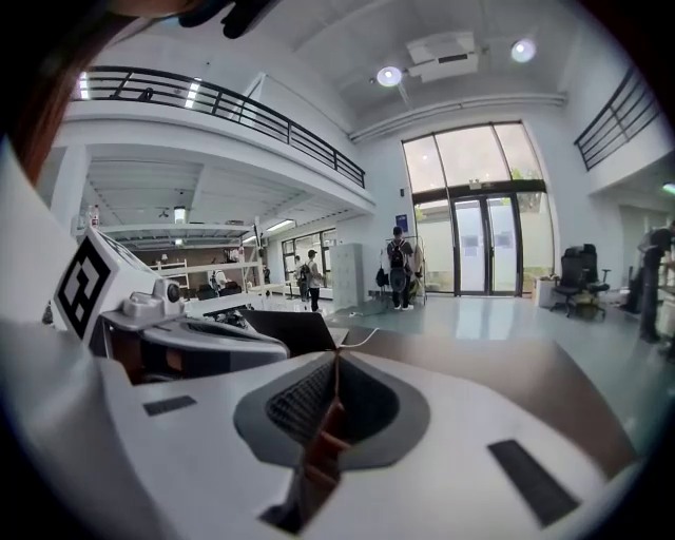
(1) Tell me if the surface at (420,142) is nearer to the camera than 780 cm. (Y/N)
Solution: Y
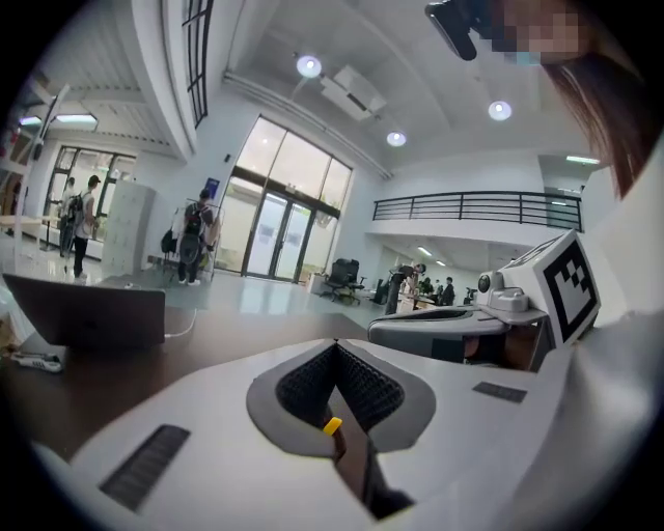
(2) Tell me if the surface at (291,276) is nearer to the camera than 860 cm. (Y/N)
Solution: Y
